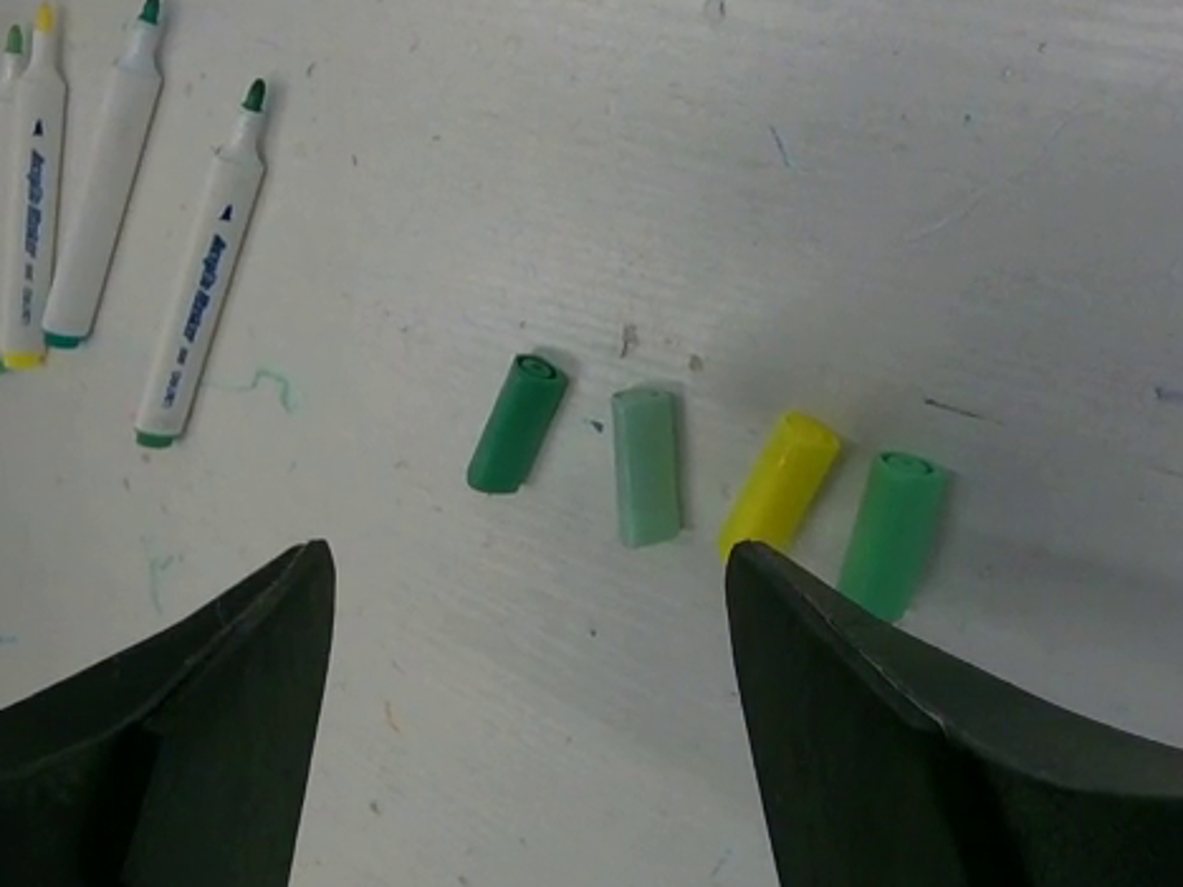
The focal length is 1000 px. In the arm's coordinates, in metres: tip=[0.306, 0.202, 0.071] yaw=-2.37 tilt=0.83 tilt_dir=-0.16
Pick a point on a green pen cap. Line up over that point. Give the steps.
Green pen cap: at (885, 559)
Going straight down, the gripper lands at: (698, 419)
Error right in the picture ≈ 0.041 m
Error up in the picture ≈ -0.019 m
Picture right, in the arm's axes = (cos(yaw), sin(yaw)) = (cos(-2.37), sin(-2.37)) = (-0.717, -0.697)
Picture up, in the arm's axes = (-sin(yaw), cos(yaw)) = (0.697, -0.717)
Move = error right × picture right + error up × picture up = 0.041 × (-0.717, -0.697) + (-0.019) × (0.697, -0.717) = (-0.043, -0.015) m
Target = tip + move = (0.306, 0.202) + (-0.043, -0.015) = (0.263, 0.187) m
Distance to move = √((-0.043)² + (-0.015)²) = 0.046 m
Lined up already (within 0.02 m)? 0.046 ≥ 0.02, so no
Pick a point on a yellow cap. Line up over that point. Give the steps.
Yellow cap: at (797, 463)
Going straight down, the gripper lands at: (698, 419)
Error right in the picture ≈ 0.024 m
Error up in the picture ≈ -0.002 m
Picture right, in the arm's axes = (cos(yaw), sin(yaw)) = (cos(-2.37), sin(-2.37)) = (-0.717, -0.697)
Picture up, in the arm's axes = (-sin(yaw), cos(yaw)) = (0.697, -0.717)
Move = error right × picture right + error up × picture up = 0.024 × (-0.717, -0.697) + (-0.002) × (0.697, -0.717) = (-0.019, -0.015) m
Target = tip + move = (0.306, 0.202) + (-0.019, -0.015) = (0.287, 0.187) m
Distance to move = √((-0.019)² + (-0.015)²) = 0.024 m
Lined up already (within 0.02 m)? 0.024 ≥ 0.02, so no
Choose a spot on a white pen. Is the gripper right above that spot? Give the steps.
White pen: at (233, 180)
Going straight down, the gripper lands at: (698, 419)
Error right in the picture ≈ -0.121 m
Error up in the picture ≈ 0.045 m
Picture right, in the arm's axes = (cos(yaw), sin(yaw)) = (cos(-2.37), sin(-2.37)) = (-0.717, -0.697)
Picture up, in the arm's axes = (-sin(yaw), cos(yaw)) = (0.697, -0.717)
Move = error right × picture right + error up × picture up = -0.121 × (-0.717, -0.697) + 0.045 × (0.697, -0.717) = (0.118, 0.052) m
Target = tip + move = (0.306, 0.202) + (0.118, 0.052) = (0.424, 0.254) m
Distance to move = √(0.118² + 0.052²) = 0.129 m
Lined up (within 0.02 m)? 0.129 ≥ 0.02, so no
